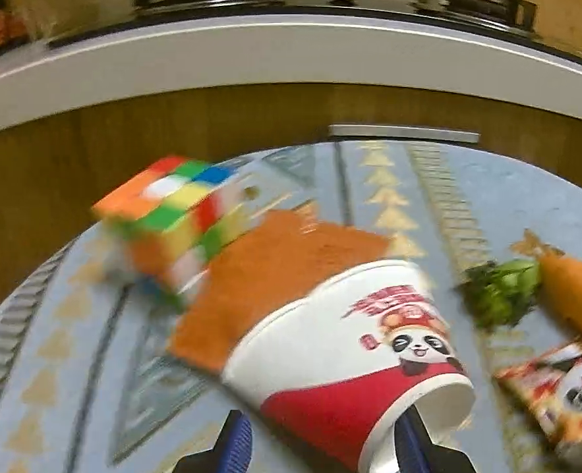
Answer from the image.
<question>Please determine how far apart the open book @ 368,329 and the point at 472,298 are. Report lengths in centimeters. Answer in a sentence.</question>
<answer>I don't see the open book anywhere in the frame.</answer>
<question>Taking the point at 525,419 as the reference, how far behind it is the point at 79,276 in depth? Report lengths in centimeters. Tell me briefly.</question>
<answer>Roughly 8.5 centimetres.</answer>
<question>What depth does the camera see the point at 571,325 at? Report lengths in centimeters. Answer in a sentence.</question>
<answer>That's 18.5 centimetres.</answer>
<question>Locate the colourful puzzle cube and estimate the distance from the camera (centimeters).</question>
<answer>166,219, 17.6 centimetres</answer>
